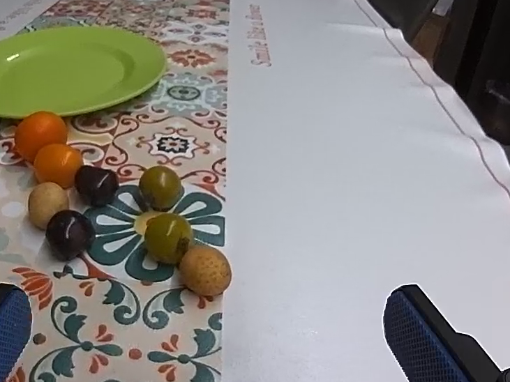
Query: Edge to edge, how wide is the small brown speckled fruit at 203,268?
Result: Somewhere near 2.8 cm.
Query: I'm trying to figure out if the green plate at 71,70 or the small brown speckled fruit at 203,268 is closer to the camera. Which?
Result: Pretty sure it's the small brown speckled fruit.
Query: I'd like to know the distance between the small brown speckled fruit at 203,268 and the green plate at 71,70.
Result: The distance is about 29.4 cm.
